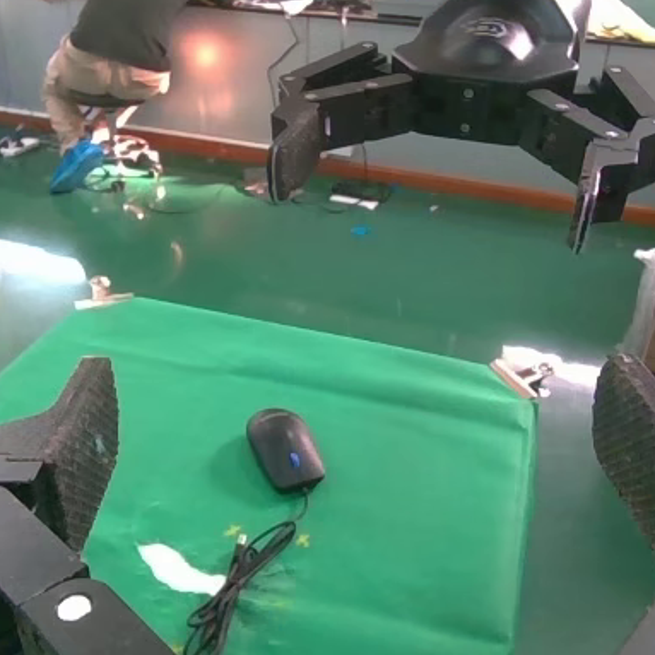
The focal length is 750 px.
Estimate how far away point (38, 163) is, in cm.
364.9
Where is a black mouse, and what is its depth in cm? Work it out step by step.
Pixel: (284, 447)
Edges: (264, 408), (305, 491)
Span in the image = sqrt((305 - 264)**2 + (491 - 408)**2) = 93 px
Physical span ~ 9.1 cm
Distance from the camera = focal length * physical span / span in the image = 750 * 9.1 / 93 = 73.4 cm
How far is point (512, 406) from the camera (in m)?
0.837
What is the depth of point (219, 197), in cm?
336.2
